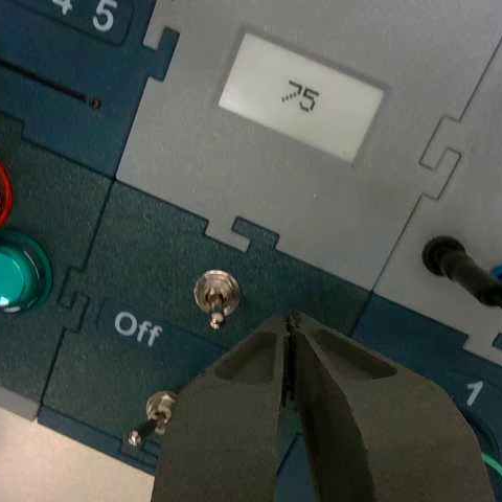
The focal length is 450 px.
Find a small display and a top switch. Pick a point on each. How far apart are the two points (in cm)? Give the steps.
Small display: at (301, 96), depth ≈ 14.4 cm
Top switch: at (217, 295), depth ≈ 15.8 cm
Difference across the image ≈ 7.2 cm
Depth difference = 15.8 - 14.4 = 1.4 cm
Straight-line distance = √(difference across the image² + depth difference²) = √(7.2² + 1.4²) = 7.3 cm
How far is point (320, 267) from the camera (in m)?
0.155
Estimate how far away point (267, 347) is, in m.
0.107
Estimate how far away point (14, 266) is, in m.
0.160
